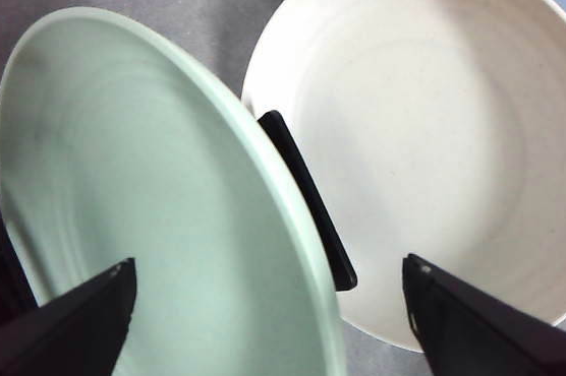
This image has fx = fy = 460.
The forward distance from the fingertips along the gripper's pointing direction to the cream-white plate seen at <427, 128> is 10.9 centimeters.
To line the gripper up with the cream-white plate seen at <427, 128>, it should move 7.8 centimeters to the right and 1.5 centimeters up.
